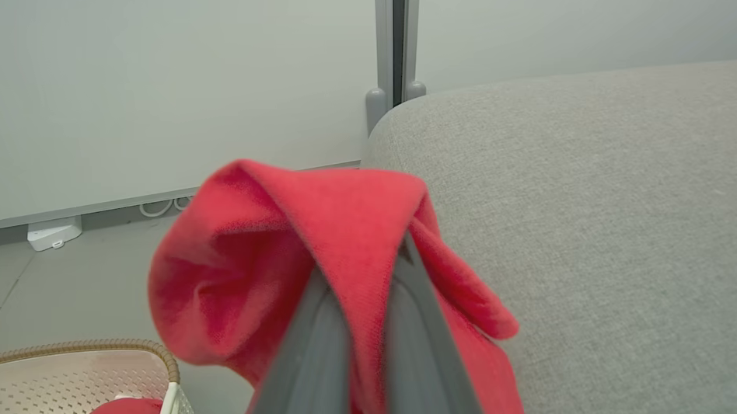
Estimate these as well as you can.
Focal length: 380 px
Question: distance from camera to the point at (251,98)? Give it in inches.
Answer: Roughly 26.2 inches.

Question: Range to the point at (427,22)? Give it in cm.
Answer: It's about 64.3 centimeters away.

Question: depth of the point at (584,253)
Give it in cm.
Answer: About 24.2 centimeters from the camera.

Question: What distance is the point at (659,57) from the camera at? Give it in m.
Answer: The point at (659,57) sits about 0.786 meters away.

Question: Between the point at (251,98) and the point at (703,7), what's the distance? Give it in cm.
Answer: Straight line: 92.8 centimeters.

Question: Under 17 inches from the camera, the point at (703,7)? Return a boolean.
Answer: false

